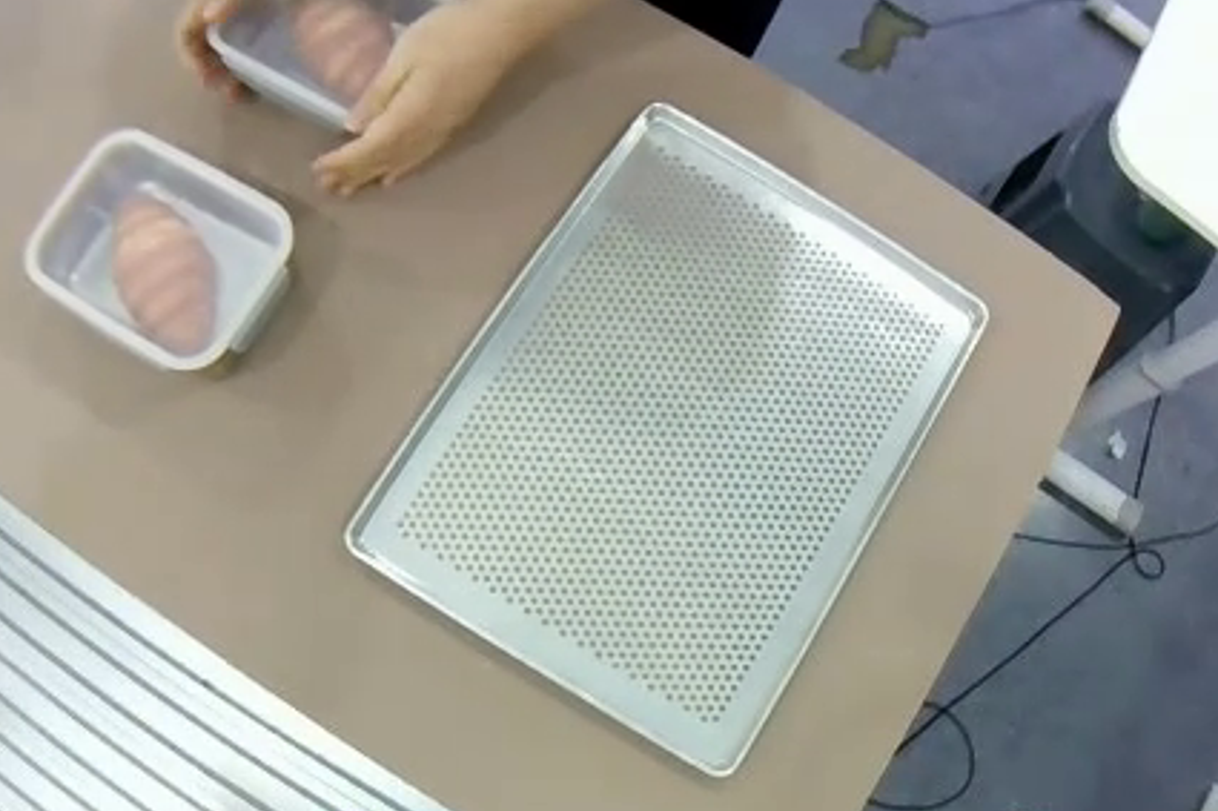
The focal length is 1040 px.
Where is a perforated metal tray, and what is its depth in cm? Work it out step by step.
Pixel: (683, 431)
Edges: (490, 317), (863, 548)
Size in pixels = √((863 - 490)² + (548 - 317)²) = 439 px
Actual size ≈ 30.9 cm
Depth = focal length × actual size / size in pixels = 1040 × 30.9 / 439 = 73.2 cm
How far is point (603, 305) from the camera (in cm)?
72.6
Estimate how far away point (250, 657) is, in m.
0.663
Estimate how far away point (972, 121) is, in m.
1.809
